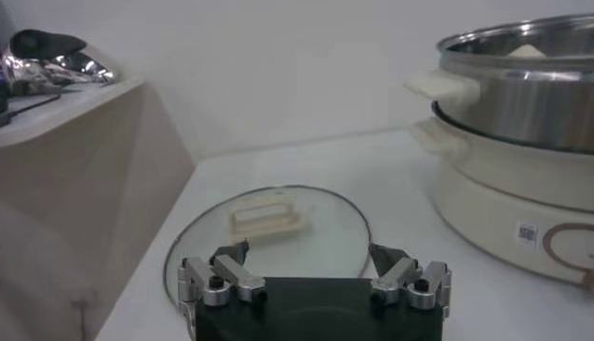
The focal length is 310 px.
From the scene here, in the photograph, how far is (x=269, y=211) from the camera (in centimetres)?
41.1

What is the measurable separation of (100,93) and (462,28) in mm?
684

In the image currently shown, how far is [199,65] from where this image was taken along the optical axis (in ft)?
2.113

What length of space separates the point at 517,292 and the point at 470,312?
0.057 m

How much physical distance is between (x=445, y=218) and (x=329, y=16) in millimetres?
435

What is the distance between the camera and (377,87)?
2.189ft

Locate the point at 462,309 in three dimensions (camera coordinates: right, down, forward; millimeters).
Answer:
(164, 138, 305)

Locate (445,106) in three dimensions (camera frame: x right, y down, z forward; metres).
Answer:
(0.167, -0.073, 0.350)

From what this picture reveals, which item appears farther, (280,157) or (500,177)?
(280,157)

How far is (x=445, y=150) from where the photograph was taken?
32.7 centimetres

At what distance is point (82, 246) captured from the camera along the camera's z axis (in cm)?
85.4

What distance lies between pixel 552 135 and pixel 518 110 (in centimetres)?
3.2

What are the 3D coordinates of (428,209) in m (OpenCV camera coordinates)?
(0.189, 0.056, 0.447)

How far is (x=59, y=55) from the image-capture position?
56.1 cm

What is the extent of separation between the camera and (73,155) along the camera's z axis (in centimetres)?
73.0

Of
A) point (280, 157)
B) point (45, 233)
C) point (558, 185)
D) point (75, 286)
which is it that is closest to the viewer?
point (558, 185)

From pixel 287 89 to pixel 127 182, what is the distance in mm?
458

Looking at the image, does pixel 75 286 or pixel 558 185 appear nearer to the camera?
pixel 558 185

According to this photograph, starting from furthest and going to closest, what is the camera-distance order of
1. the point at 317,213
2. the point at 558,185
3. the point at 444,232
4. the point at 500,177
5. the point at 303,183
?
the point at 303,183 > the point at 317,213 > the point at 444,232 > the point at 500,177 > the point at 558,185

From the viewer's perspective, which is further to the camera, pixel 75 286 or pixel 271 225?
pixel 75 286

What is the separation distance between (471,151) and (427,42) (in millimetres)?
400

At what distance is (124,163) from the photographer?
743 mm

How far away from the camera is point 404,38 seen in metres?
0.622
